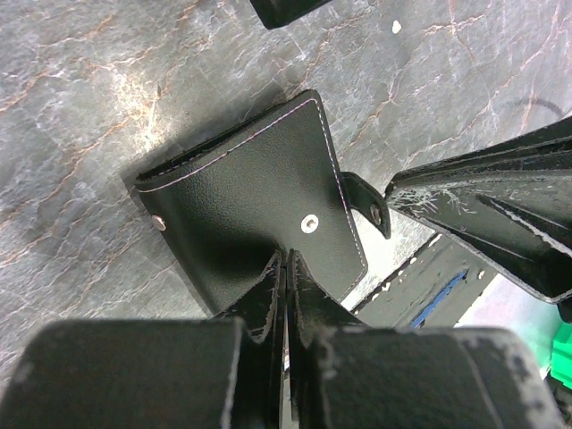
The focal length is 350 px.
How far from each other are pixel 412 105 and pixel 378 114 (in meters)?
0.031

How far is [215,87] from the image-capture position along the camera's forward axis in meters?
0.131

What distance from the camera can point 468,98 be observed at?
0.247m

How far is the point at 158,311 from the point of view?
14.1 centimetres

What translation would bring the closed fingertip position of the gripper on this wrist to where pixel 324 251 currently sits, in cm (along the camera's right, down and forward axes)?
(1.8, -0.2, 1.9)

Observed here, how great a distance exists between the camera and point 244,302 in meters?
0.091

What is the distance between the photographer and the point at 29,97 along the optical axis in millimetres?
98

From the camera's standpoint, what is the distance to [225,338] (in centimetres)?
3.3

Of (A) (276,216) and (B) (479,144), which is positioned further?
(B) (479,144)

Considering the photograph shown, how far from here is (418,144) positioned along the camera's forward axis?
22.3 cm

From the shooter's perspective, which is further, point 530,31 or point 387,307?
point 530,31

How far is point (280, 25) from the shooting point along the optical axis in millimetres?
108

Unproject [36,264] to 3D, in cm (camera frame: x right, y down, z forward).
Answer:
(-8.1, 1.6, 11.0)

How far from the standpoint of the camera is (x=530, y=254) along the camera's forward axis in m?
0.148

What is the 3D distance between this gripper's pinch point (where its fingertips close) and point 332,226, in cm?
3.1

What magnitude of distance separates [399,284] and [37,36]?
0.777 ft

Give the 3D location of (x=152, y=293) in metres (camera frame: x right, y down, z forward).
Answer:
(-0.055, 0.031, 0.137)

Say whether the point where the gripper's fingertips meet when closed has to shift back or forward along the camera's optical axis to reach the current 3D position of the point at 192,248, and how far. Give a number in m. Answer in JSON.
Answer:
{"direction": "back", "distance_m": 0.022}

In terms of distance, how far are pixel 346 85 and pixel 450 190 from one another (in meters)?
0.074

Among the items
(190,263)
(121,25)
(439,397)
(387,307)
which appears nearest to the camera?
(439,397)

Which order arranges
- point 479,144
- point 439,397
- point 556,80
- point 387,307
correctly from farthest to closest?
point 556,80, point 479,144, point 387,307, point 439,397

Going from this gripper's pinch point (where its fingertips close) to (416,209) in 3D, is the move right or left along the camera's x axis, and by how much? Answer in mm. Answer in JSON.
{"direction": "right", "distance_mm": 55}

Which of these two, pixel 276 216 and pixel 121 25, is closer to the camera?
pixel 121 25

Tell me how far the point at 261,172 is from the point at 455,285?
246 millimetres

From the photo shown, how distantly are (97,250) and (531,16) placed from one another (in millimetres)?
343

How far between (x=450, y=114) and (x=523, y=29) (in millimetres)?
111

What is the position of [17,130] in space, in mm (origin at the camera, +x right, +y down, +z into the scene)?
(-78, -24, 99)
